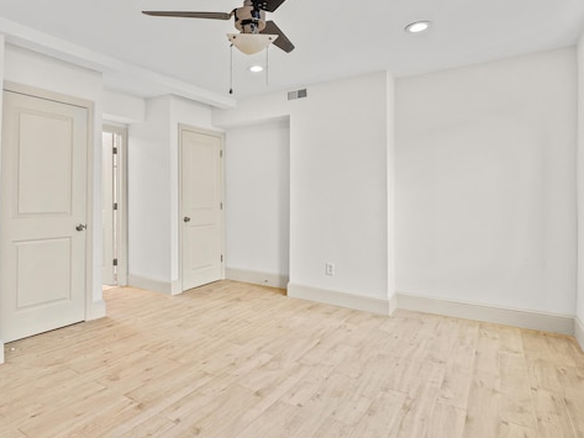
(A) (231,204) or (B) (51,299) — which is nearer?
(B) (51,299)

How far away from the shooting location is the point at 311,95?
4181mm

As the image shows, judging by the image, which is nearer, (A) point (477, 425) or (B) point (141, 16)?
(A) point (477, 425)

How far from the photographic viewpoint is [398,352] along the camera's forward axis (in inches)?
117

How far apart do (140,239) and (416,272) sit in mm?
3430

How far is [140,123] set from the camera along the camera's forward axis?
14.8ft

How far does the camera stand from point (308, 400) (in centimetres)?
225

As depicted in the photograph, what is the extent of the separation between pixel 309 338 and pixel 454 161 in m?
2.29

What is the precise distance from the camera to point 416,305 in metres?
3.99

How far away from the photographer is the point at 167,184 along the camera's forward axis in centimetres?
433

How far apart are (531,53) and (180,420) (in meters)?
4.09

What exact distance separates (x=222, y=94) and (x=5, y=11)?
2.52m

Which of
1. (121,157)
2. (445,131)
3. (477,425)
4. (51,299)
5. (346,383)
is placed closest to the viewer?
(477,425)

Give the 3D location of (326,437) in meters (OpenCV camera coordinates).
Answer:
(0.17, 1.12, 1.92)

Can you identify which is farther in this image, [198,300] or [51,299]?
[198,300]

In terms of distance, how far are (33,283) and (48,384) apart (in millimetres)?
1111

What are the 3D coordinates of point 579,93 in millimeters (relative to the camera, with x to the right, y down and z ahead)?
(2446, -1086, 3150)

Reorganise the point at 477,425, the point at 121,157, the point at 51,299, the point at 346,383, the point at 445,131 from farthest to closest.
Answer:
the point at 121,157, the point at 445,131, the point at 51,299, the point at 346,383, the point at 477,425

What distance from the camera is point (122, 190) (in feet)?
15.3

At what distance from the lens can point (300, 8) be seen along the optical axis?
7.88 feet

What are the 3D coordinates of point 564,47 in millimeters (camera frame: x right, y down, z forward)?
(2402, -1527, 3231)

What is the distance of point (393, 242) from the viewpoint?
158 inches

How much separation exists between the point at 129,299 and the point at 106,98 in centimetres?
240
